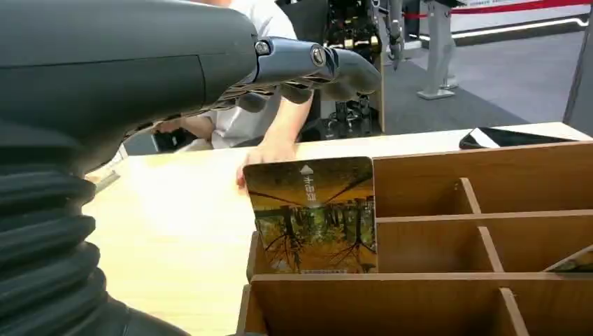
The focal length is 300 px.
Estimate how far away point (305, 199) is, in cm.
12.3
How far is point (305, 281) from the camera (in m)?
0.116
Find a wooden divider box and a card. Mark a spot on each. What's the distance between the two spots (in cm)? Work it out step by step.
Wooden divider box: pixel (482, 175), depth ~ 13.9 cm
Card: pixel (314, 214), depth ~ 12.6 cm
Offset in the image plane ~ 8.0 cm
Depth offset = 13.9 - 12.6 = 1.3 cm
Distance = sqrt(offset in the image plane**2 + depth offset**2) = sqrt(8.0**2 + 1.3**2) = 8.1 cm
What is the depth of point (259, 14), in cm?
65.3
